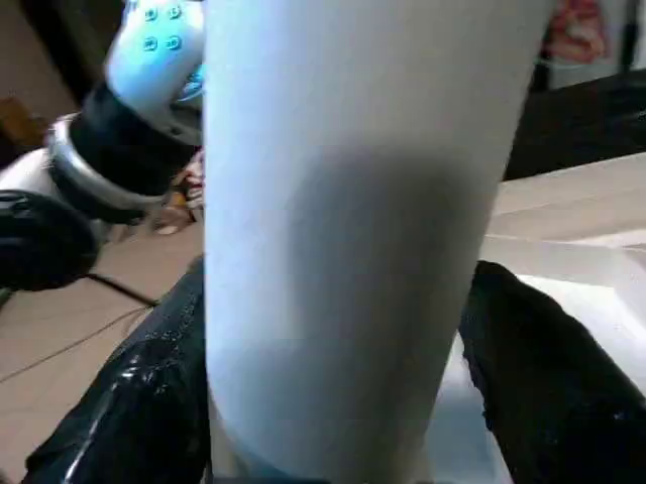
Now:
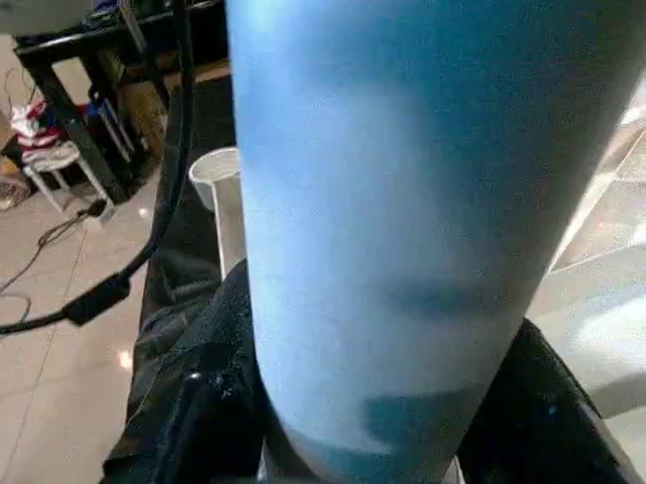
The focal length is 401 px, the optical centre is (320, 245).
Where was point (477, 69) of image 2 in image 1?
out of view
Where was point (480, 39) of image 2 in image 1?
out of view
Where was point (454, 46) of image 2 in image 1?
out of view
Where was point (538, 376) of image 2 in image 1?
on the gripper
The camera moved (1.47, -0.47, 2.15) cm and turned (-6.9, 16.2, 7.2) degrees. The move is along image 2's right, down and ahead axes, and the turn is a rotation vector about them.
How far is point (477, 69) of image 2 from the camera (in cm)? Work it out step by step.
Same point in image 1: out of view, so can't triangulate
Depth by eye ≈ 3.7 cm
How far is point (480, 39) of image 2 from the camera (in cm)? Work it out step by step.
Same point in image 1: out of view, so can't triangulate
Depth by eye ≈ 3.6 cm
